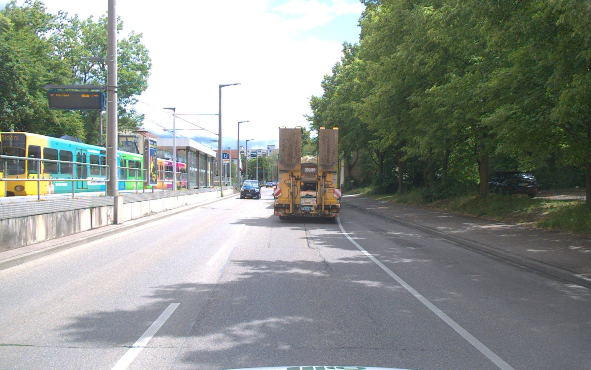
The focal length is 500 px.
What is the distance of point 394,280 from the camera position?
7.99 metres

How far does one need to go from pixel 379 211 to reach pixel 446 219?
6.36 metres

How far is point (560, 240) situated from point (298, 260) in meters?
6.67

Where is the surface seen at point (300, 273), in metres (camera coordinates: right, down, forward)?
(0.00, 1.46, 8.39)

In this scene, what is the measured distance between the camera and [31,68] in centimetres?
3347

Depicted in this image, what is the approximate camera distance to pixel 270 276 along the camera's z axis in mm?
8160

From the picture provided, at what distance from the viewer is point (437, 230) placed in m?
15.7

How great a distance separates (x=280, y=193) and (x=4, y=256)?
10.7 m

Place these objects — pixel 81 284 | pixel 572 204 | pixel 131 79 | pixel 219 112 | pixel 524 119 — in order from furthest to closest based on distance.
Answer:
pixel 131 79 → pixel 219 112 → pixel 572 204 → pixel 524 119 → pixel 81 284

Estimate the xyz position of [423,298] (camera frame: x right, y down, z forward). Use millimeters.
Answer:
(1662, 1490, 6710)

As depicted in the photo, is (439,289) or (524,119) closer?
(439,289)

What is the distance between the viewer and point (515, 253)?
1062cm

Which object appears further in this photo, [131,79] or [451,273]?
[131,79]

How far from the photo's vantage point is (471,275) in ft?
27.7

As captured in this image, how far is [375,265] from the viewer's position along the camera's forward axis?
30.6ft

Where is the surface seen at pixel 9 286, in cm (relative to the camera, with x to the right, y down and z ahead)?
(-411, 140, 701)

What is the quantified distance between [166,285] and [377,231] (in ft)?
33.2

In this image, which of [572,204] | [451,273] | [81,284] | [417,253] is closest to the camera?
[81,284]

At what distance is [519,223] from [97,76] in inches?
1885

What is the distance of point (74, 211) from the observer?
1246cm

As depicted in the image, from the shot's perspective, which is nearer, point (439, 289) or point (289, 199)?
point (439, 289)

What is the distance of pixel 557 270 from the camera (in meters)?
8.88

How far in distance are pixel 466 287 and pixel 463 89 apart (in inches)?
360
